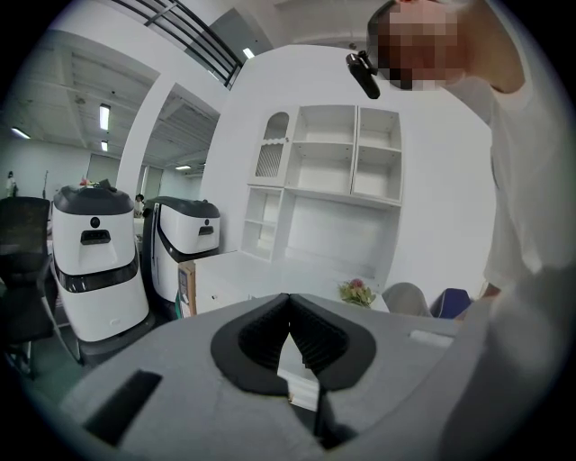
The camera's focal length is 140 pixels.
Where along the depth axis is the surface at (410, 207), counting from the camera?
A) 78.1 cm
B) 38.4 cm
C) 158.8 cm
A
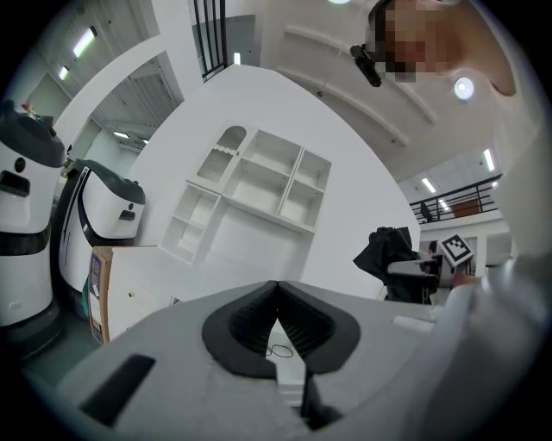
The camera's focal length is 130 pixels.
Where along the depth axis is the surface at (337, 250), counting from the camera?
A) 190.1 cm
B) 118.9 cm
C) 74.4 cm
B
